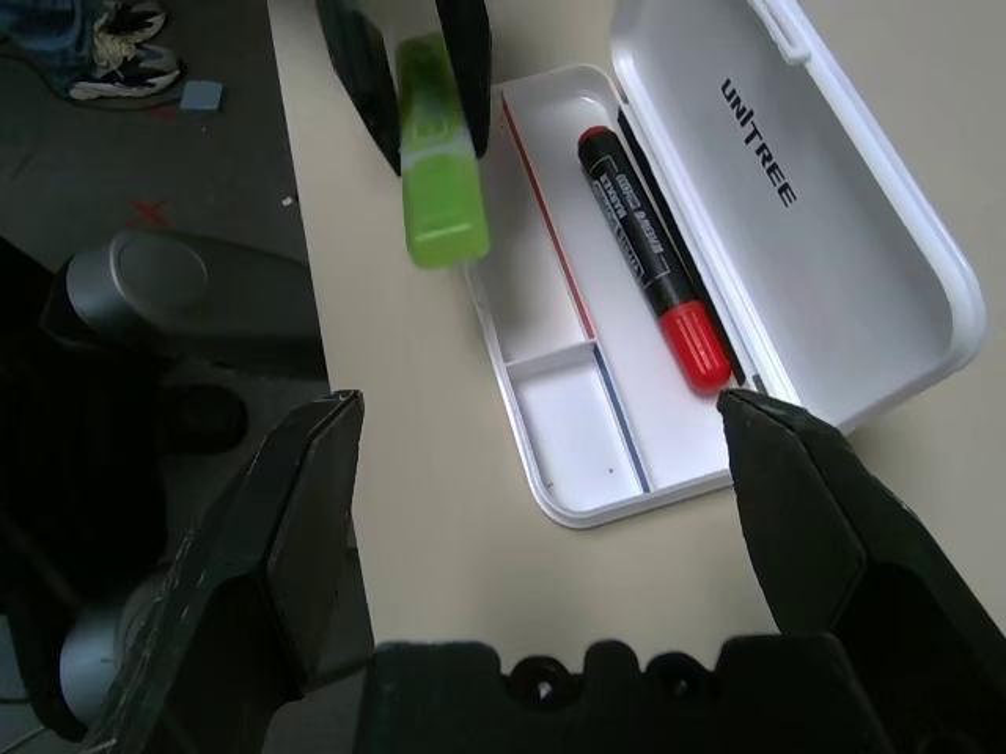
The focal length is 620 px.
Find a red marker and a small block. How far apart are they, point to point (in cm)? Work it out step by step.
Red marker: pixel (637, 226), depth ≈ 24.8 cm
Small block: pixel (200, 98), depth ≈ 127.7 cm
Difference in the image plane ≈ 84.0 cm
Depth difference = 127.7 − 24.8 = 102.9 cm
Total distance = √(difference in the image plane² + depth difference²) = √(84.0² + 102.9²) = 132.8 cm
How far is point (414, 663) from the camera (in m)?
0.06
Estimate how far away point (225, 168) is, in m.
1.22
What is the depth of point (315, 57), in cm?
31.4
